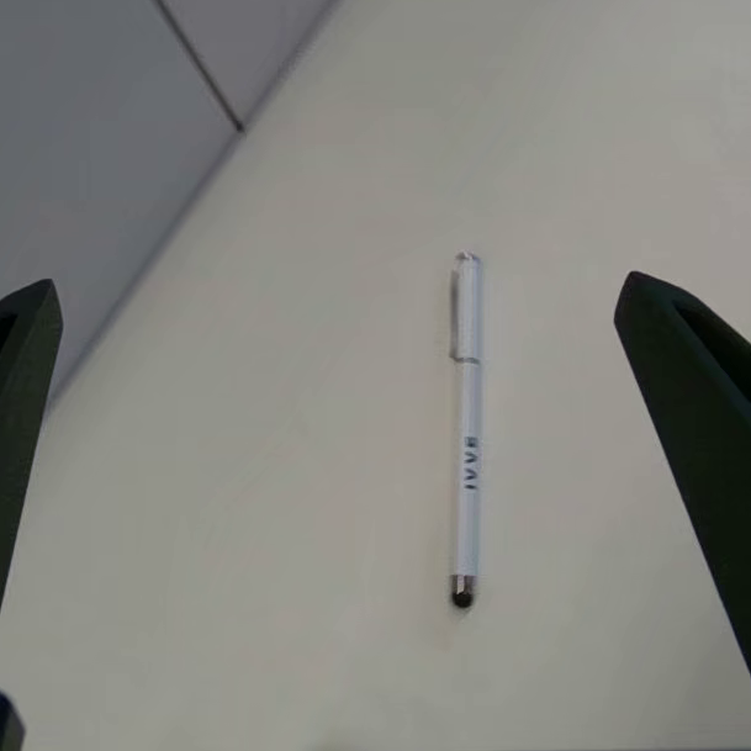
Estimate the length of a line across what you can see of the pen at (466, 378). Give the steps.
Physical size ≈ 14.8 cm
Opposite edges: (466, 252), (466, 608)
Size in the image = 608 − 252 = 356 px
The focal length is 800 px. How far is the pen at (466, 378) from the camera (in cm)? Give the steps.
Distance = focal length × physical size ÷ size in the image = 800 × 14.8 ÷ 356 = 33.3 cm
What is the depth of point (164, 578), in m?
0.338
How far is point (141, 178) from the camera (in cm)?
38.7
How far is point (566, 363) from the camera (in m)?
0.315
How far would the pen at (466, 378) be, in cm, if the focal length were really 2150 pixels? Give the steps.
Distance = focal length × physical size ÷ size in the image = 2150 × 14.8 ÷ 356 = 89.4 cm
